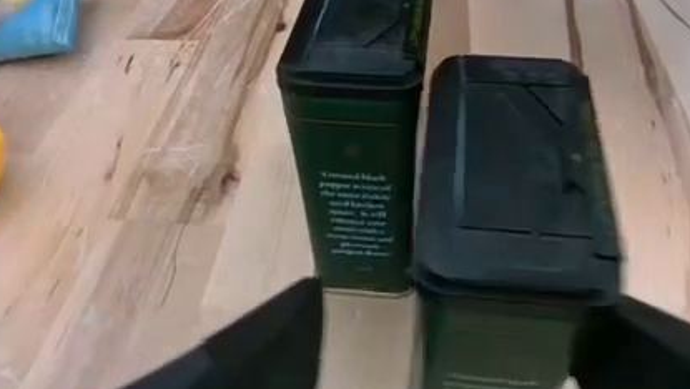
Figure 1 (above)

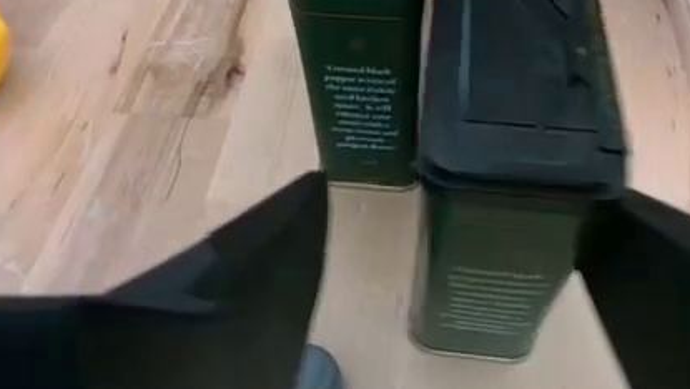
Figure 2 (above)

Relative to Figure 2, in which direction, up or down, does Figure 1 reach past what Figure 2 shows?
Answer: up
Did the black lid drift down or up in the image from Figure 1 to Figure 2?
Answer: up
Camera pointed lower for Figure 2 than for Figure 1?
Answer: yes
